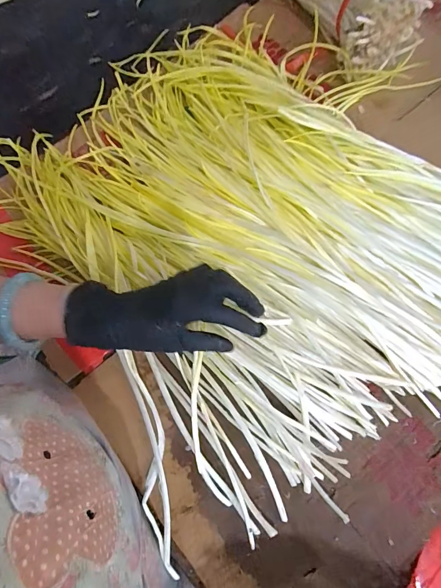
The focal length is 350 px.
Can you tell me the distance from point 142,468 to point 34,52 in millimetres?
640

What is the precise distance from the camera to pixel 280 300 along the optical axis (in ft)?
1.272

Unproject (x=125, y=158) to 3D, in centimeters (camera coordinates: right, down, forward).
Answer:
(-11.6, -16.3, 46.3)

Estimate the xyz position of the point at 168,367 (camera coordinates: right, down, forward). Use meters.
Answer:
(-0.054, 0.084, 0.379)

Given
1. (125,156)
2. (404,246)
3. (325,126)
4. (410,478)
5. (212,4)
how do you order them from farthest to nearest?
(212,4) → (125,156) → (325,126) → (404,246) → (410,478)

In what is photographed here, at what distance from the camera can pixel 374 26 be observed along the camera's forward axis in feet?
1.341

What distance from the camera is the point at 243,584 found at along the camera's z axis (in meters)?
0.309

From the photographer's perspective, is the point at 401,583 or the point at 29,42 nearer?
the point at 401,583

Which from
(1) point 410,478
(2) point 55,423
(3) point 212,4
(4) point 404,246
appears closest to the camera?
(2) point 55,423

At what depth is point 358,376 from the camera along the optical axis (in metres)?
0.347

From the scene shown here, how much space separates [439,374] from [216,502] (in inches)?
10.21

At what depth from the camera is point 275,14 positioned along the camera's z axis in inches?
20.23

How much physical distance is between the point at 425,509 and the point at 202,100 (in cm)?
53.2

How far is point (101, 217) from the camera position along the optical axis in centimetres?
44.5

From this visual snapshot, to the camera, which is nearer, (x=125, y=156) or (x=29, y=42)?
(x=125, y=156)

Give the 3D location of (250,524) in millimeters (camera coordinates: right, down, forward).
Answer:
(31, 227, 321)

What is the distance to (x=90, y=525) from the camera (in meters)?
0.225

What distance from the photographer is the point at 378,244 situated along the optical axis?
1.254ft

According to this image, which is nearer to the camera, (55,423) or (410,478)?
(55,423)

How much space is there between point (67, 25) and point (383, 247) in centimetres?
60.8

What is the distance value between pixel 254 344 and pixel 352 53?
0.365 metres

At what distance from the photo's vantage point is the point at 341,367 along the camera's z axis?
35.4 centimetres

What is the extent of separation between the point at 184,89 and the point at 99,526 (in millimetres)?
498
